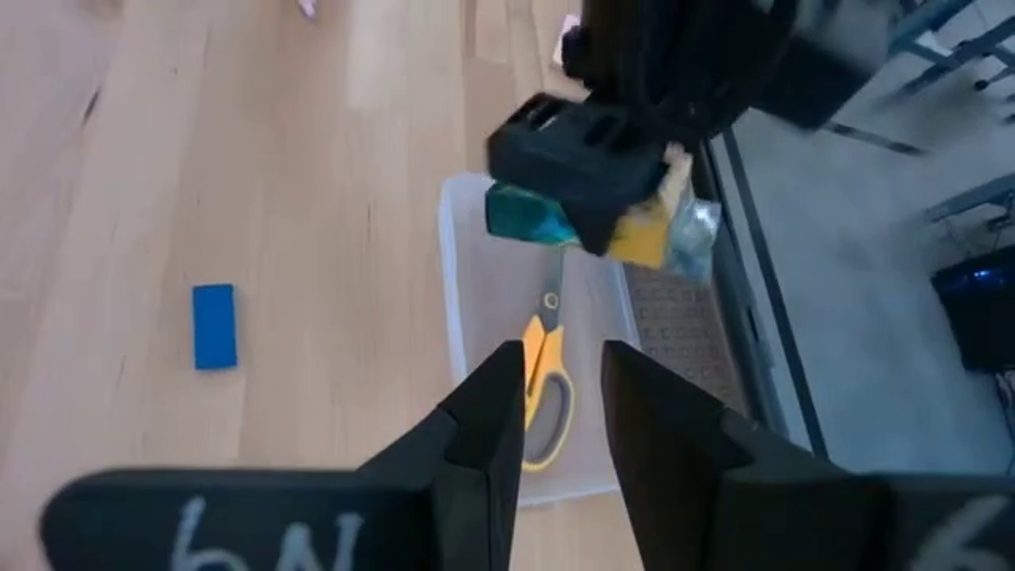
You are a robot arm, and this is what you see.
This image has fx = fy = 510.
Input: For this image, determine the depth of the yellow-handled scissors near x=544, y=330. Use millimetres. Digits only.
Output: 375
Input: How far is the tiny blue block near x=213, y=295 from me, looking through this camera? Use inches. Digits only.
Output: 11.4
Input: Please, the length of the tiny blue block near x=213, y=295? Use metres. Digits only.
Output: 0.049
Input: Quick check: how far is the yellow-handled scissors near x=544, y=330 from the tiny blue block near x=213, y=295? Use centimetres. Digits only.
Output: 21.5
